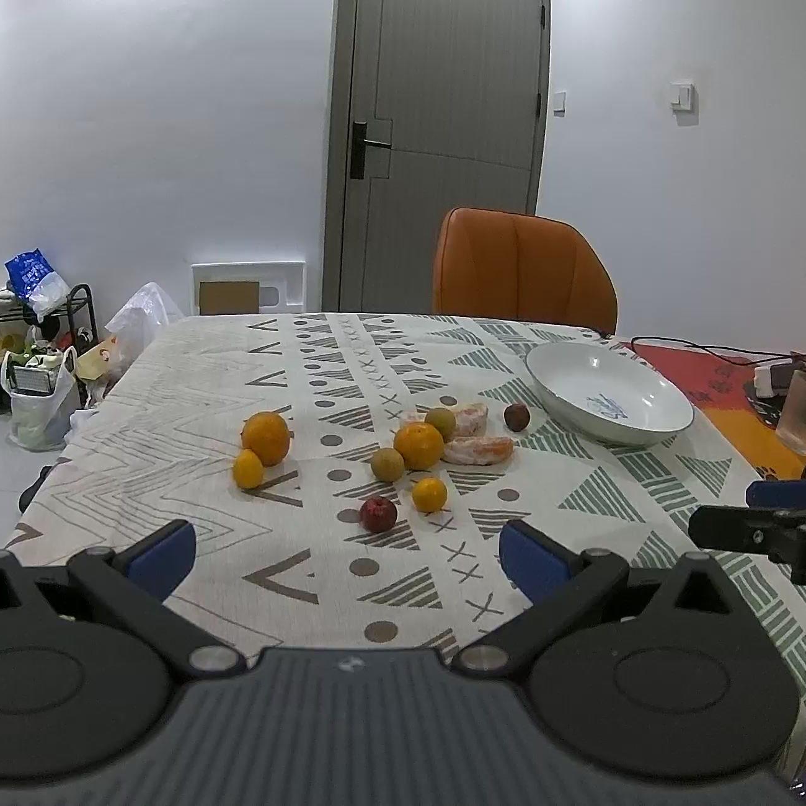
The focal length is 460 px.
Which is nearer to us in this shot, the red fruit or the white bowl?
the red fruit
How much distance lies between the white bowl at (612, 428) and the red fruit at (377, 513), point to point?
approx. 248 millimeters
How broad is the red fruit?
approx. 25 millimeters
